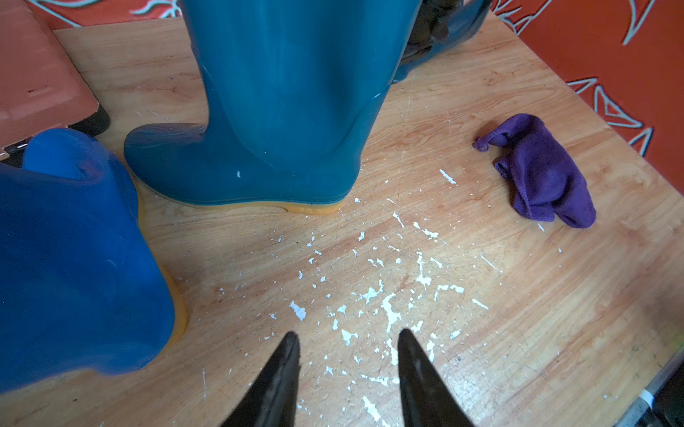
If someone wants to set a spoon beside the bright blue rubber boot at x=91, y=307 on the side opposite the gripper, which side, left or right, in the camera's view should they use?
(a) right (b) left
(b)
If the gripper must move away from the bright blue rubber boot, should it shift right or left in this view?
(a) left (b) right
(b)
